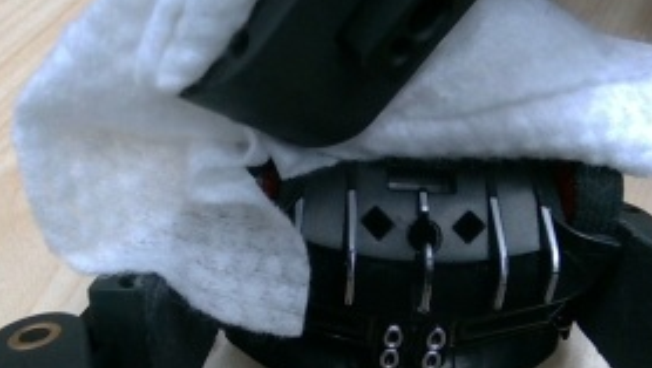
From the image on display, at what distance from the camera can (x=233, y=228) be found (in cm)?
7.4

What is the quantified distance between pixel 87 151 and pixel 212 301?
26mm

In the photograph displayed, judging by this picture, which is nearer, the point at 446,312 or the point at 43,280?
the point at 446,312

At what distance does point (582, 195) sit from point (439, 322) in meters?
0.027

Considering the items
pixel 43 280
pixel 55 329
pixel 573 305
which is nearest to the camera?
pixel 55 329

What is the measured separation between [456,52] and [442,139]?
1.2cm

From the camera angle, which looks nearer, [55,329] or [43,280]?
[55,329]

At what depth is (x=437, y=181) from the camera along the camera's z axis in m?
0.070

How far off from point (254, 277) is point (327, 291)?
0.010m

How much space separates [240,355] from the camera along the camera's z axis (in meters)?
0.108

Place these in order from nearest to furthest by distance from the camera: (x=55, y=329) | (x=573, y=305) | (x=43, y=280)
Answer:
(x=55, y=329) < (x=573, y=305) < (x=43, y=280)

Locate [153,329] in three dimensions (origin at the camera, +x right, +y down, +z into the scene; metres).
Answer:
(-0.022, 0.019, 0.067)

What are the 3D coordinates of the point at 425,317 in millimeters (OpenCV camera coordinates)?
(14, 19, 71)

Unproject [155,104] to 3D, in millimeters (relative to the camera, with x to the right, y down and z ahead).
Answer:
(-21, -10, 65)

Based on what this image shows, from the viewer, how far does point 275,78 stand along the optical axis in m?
0.058

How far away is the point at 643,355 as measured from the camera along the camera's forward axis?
6.9cm

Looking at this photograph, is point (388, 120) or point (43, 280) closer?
point (388, 120)

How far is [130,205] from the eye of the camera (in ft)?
0.245

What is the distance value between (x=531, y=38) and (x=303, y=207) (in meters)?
0.038

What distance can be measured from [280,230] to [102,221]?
2.8 centimetres

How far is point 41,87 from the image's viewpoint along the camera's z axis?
0.064m

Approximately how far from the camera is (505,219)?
6.8 cm

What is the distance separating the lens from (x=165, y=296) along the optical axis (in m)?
0.071
